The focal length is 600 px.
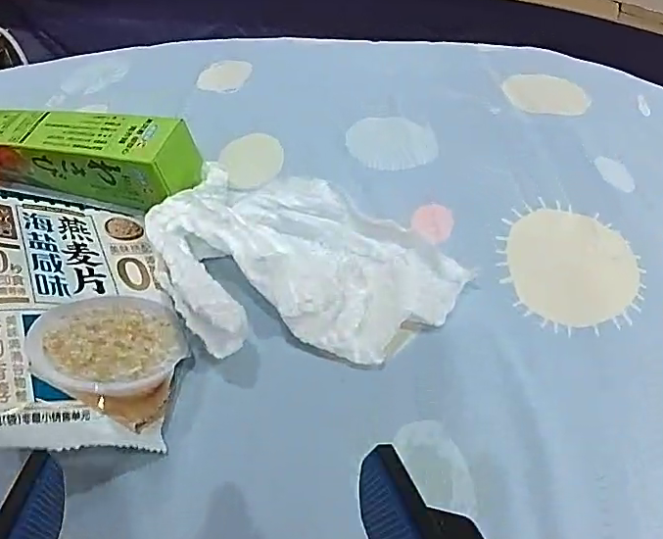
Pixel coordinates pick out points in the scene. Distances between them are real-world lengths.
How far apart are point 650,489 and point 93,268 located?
21.9cm

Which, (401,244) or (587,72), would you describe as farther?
(587,72)

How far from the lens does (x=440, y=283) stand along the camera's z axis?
23.9 cm

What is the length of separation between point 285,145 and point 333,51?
106 millimetres

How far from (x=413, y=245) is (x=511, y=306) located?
0.160 ft

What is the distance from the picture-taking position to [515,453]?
0.193 m

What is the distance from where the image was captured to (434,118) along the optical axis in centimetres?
31.6

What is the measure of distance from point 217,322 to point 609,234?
0.177 metres

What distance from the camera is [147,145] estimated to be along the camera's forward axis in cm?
24.6

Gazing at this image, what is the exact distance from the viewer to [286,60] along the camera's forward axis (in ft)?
1.196

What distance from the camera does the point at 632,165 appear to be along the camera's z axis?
290 mm

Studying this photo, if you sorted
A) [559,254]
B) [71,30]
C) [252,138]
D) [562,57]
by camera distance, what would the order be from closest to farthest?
[559,254]
[252,138]
[562,57]
[71,30]

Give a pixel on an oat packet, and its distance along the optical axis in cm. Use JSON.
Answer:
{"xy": [62, 300], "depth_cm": 19.9}

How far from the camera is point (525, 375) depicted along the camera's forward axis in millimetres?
212

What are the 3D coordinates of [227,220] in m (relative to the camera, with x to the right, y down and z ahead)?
(-0.041, -0.019, 0.238)

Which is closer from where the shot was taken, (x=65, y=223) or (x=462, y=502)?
(x=462, y=502)

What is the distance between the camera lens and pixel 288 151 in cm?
30.0

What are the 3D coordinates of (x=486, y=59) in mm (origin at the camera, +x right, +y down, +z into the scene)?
(104, -134, 368)
